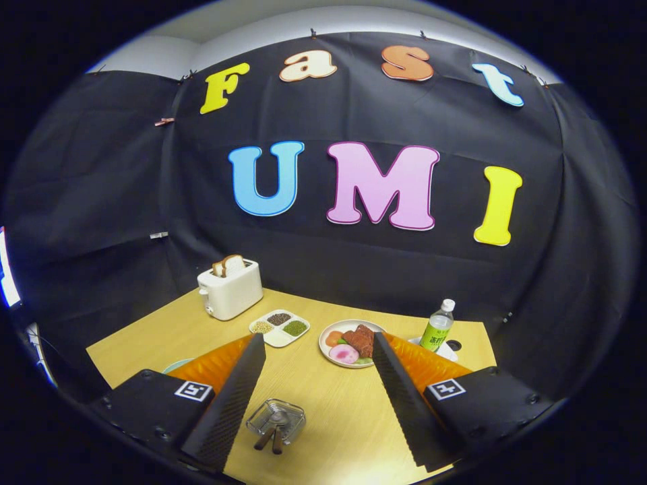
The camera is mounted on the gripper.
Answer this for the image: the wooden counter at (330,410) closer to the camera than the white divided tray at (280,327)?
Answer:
Yes.
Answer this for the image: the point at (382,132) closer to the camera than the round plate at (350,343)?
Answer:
No.
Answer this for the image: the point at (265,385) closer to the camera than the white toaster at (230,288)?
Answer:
Yes.
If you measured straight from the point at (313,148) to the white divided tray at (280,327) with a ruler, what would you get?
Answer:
Best guess: 27.3 in.
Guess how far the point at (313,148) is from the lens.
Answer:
It's about 27.3 in away.
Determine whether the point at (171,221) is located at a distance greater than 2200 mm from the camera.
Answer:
No.
